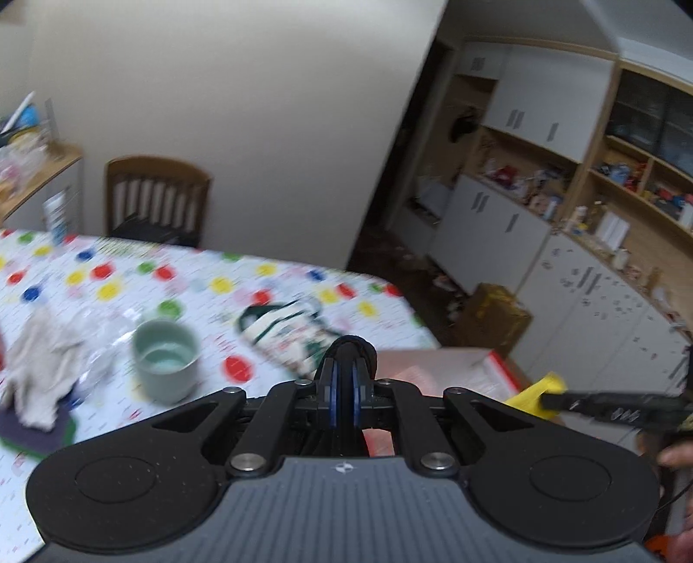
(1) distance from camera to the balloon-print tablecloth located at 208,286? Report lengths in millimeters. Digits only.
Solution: 560
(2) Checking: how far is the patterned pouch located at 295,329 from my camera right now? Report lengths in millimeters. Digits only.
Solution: 479
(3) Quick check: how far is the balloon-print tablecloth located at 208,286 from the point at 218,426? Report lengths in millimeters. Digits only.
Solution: 534
